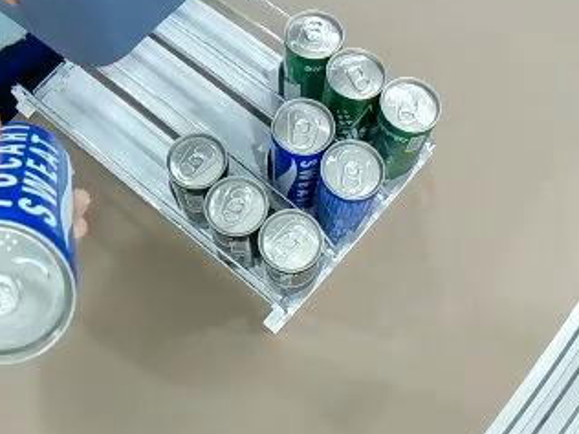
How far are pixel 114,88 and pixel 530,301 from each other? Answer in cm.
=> 49.3
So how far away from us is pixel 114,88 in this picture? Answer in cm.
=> 69.9
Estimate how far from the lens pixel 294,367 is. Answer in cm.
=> 61.5
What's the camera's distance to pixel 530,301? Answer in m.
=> 0.644
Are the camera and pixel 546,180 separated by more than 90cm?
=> no
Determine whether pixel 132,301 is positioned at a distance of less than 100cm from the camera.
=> yes
